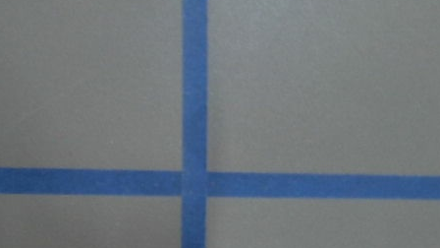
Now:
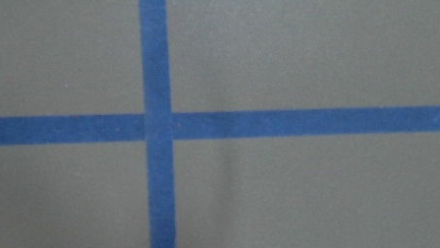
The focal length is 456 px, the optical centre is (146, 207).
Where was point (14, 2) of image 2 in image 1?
[67, 63]
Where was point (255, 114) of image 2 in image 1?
[284, 177]
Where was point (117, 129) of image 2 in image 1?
[156, 184]
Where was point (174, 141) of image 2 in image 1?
[208, 198]
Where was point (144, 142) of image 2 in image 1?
[180, 197]
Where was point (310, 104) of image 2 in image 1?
[335, 170]
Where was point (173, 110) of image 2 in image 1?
[208, 169]
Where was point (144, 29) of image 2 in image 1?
[186, 93]
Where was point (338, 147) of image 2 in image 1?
[359, 210]
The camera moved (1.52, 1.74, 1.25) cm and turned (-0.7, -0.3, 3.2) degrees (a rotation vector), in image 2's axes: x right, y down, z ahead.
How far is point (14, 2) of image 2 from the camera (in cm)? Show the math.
In image 1: (67, 63)
Lens distortion: small
Without the rotation = (67, 63) rotated by (0.7, 0.3, -3.2) degrees = (61, 62)
Parallax in y = 62 - 2 = 60 px
Pixels from centre = 62 - 207 = -145 px
Depth = (focal length * move down - pixels from centre * move ahead) / parallax = (456 * 1.74 - (-145) * 1.25) / 60 = (793.44 - (-181.25)) / 60 = 974.69 / 60 = 16.2 cm
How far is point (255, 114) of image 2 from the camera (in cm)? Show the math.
In image 1: (284, 177)
Lens distortion: small
Without the rotation = (284, 177) rotated by (0.7, 0.3, -3.2) degrees = (285, 164)
Parallax in y = 164 - 114 = 50 px
Pixels from centre = 164 - 207 = -43 px
Depth = (focal length * move down - pixels from centre * move ahead) / parallax = (456 * 1.74 - (-43) * 1.25) / 50 = (793.44 - (-53.75)) / 50 = 847.19 / 50 = 16.9 cm
